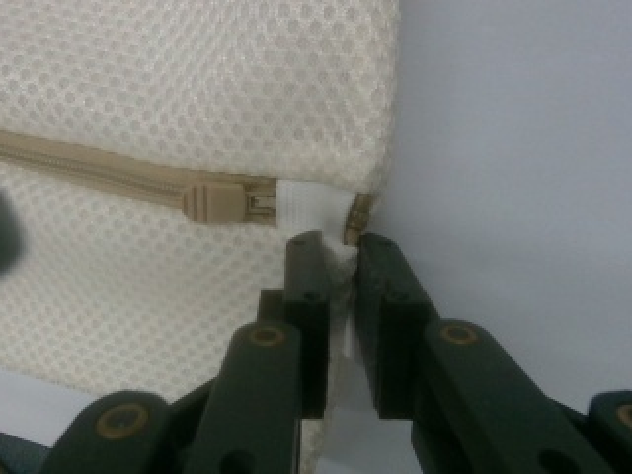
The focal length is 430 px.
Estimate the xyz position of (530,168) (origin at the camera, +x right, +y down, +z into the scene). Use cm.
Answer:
(5.9, -1.9, 12.1)

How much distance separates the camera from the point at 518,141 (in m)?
0.120

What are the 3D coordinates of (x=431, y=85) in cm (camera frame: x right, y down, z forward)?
(3.2, -4.2, 12.0)

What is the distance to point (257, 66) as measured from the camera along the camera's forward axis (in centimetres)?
9.4

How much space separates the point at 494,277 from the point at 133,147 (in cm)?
10.6

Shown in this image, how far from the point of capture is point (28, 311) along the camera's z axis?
13.9 centimetres

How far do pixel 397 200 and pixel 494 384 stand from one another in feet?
0.245

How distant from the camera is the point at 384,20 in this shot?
9.5cm

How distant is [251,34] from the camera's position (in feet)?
0.307

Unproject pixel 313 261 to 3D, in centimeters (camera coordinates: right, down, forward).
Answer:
(-0.1, 0.5, 8.8)

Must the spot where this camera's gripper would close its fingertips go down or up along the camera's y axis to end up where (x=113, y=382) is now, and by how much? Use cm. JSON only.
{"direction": "down", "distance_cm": 4.2}

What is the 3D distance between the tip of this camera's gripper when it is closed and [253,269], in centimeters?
2.1

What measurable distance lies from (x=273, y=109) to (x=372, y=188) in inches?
1.11

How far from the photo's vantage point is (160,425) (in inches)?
2.14

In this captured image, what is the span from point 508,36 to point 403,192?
0.049 meters

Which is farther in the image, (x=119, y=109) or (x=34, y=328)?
(x=34, y=328)

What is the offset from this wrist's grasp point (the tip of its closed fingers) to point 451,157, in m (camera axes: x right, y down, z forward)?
(0.034, -0.029, 0.010)

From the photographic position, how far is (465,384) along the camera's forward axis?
0.059m

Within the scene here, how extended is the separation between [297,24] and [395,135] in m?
0.045

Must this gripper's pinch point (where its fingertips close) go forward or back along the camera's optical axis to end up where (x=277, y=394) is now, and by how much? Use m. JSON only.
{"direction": "back", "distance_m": 0.054}

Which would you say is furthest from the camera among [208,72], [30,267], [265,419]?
[30,267]

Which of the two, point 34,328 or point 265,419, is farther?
point 34,328

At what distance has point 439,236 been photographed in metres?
0.126

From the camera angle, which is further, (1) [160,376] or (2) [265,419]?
(1) [160,376]

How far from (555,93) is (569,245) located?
42 mm

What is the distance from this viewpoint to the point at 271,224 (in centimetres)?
10.7

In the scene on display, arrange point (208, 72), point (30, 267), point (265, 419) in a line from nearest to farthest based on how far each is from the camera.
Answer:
point (265, 419) → point (208, 72) → point (30, 267)
